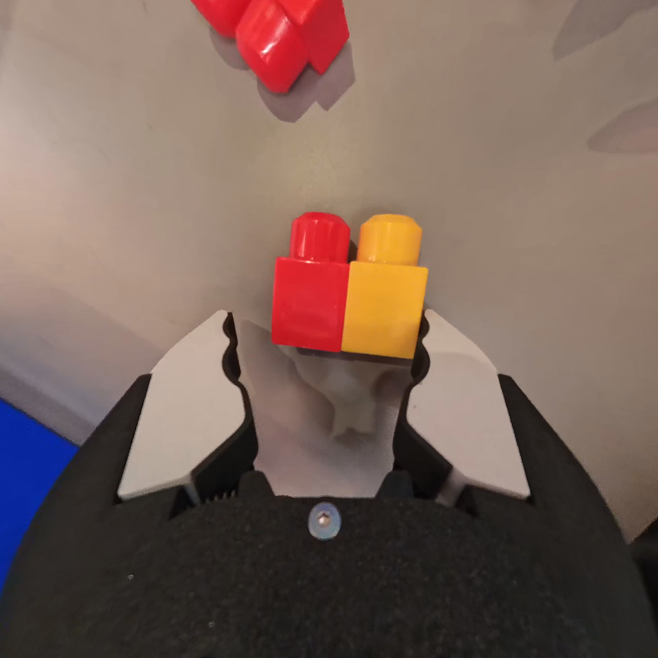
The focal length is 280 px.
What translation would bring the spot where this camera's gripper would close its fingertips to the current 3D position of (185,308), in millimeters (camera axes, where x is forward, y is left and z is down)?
(15, 81, -2)

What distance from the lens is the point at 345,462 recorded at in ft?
0.54

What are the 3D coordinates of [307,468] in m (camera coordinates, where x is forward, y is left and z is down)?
(0.168, 0.013, 0.085)

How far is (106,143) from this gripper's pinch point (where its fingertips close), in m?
0.15

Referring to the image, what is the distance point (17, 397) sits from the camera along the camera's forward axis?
0.602 ft

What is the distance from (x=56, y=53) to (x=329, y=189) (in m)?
0.16

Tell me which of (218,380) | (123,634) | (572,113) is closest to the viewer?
(123,634)

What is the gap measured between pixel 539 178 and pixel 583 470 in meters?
0.12

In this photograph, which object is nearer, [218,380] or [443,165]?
[218,380]

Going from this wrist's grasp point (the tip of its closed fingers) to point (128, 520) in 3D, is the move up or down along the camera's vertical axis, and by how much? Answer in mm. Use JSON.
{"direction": "down", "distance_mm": 46}

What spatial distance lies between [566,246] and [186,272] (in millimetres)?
193

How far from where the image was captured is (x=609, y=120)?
118mm

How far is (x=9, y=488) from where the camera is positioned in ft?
0.47

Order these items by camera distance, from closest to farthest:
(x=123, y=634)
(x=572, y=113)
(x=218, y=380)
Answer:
(x=123, y=634)
(x=218, y=380)
(x=572, y=113)

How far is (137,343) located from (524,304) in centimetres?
21.4

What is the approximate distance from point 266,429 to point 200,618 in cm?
13.0

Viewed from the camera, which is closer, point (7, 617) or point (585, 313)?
point (7, 617)

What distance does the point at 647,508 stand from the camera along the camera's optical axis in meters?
0.15

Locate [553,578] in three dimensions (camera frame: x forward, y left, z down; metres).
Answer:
(0.045, -0.037, 0.041)

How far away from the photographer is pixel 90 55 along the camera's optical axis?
0.14 meters

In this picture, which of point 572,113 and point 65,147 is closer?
point 572,113

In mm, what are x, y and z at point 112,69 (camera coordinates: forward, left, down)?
(139, 109, -131)

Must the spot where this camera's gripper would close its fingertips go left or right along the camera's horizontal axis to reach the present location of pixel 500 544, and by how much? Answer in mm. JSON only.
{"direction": "right", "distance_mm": 30}

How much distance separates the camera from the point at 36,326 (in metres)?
0.17

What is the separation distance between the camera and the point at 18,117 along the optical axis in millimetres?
149

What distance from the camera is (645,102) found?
0.379ft

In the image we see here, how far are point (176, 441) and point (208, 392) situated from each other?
0.053ft
